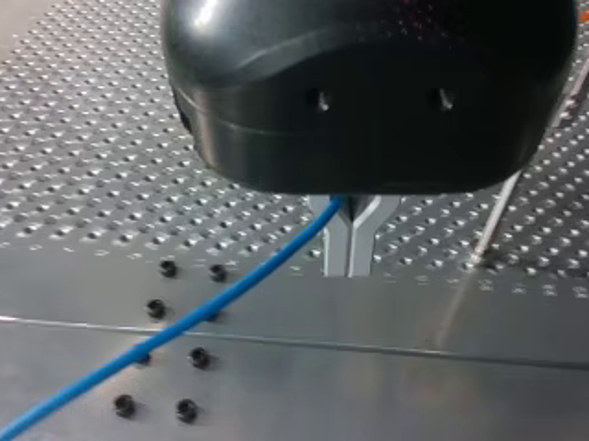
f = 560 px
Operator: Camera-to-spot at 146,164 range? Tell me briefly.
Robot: 414 mm from the camera.
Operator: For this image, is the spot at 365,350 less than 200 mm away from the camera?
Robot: no
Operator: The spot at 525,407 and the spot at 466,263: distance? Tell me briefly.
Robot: approx 101 mm
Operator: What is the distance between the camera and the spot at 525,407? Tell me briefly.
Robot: 288 mm.
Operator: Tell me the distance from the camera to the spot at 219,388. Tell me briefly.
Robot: Looks like 286 mm.
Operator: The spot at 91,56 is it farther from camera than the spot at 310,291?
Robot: yes
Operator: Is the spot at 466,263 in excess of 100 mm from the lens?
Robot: yes
